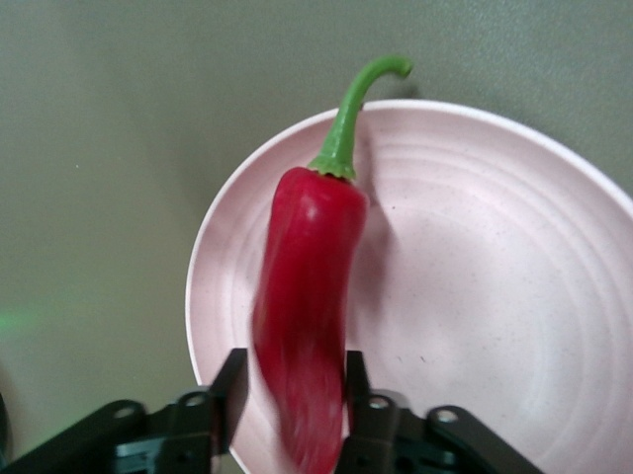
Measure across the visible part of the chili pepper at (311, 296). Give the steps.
Real span ≈ 12.5 cm
Opposite edges: (283, 446), (351, 84)
Span in pixels = √((351 - 283)² + (446 - 84)²) = 368 px
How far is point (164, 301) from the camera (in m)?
0.237
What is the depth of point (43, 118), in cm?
25.9
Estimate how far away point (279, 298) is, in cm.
11.6
